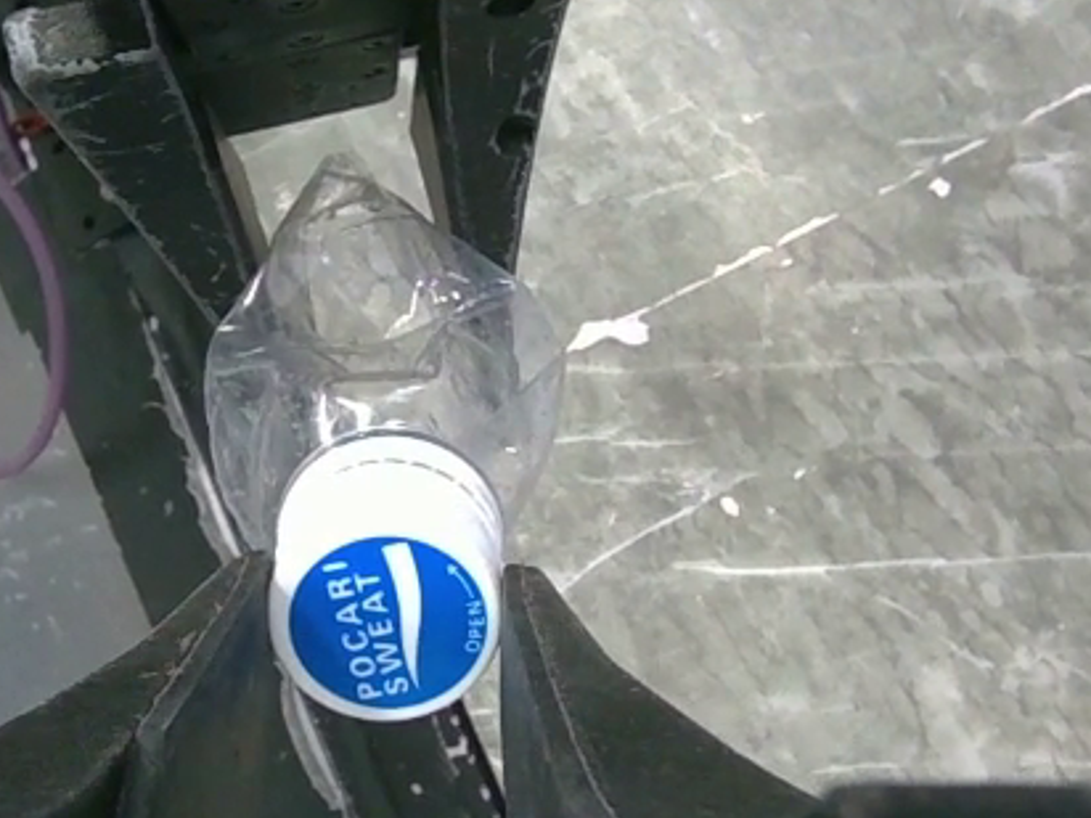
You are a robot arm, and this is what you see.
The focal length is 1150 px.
Input: In the sentence 'the white cap at (387, 525) is ___ than the bottle at (387, 353)', which word makes the sentence true, bigger or smaller?
Output: smaller
Input: Sweeping a ruler's edge top-to-bottom across the picture, which object does it meet first, the white cap at (387, 525) or the bottle at (387, 353)?
Output: the bottle
Input: If told to leave out the wider object, which of the white cap at (387, 525) or the bottle at (387, 353) would you keep?
Output: the white cap
